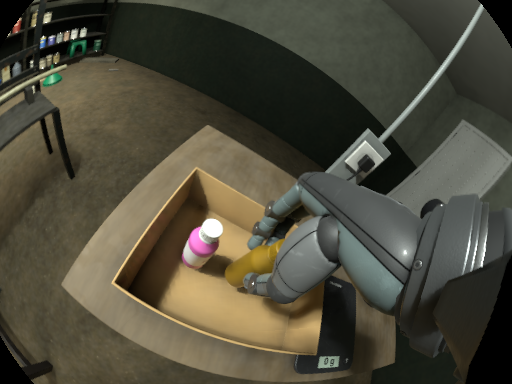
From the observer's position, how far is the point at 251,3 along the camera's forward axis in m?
1.248

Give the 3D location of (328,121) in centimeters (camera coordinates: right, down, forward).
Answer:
(95.1, -92.5, 206.3)

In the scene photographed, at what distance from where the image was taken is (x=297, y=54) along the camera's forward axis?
1.610 meters

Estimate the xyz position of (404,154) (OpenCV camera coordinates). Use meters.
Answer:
(2.206, -0.557, 1.937)

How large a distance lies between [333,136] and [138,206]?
2424 mm

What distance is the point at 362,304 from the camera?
35.0 cm

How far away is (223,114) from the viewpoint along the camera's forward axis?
2.055m

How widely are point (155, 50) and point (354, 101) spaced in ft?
9.760

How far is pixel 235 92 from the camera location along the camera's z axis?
2.106m

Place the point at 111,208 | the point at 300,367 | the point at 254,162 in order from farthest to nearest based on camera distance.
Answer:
the point at 111,208
the point at 254,162
the point at 300,367

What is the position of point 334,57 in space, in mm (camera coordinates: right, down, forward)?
(923, -1581, 1513)

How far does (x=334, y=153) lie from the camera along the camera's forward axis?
2327 millimetres

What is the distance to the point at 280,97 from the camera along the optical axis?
2026 millimetres

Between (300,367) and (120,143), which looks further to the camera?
(120,143)

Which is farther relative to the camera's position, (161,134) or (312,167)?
(312,167)

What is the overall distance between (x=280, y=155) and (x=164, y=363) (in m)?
2.164

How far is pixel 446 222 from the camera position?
31 mm

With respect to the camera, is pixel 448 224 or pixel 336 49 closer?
pixel 448 224

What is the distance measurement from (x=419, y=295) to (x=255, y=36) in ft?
8.010

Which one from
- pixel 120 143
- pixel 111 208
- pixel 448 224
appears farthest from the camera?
pixel 120 143

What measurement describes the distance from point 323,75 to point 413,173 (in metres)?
1.635

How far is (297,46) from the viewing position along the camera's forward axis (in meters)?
1.545

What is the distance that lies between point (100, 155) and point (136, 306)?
1282mm
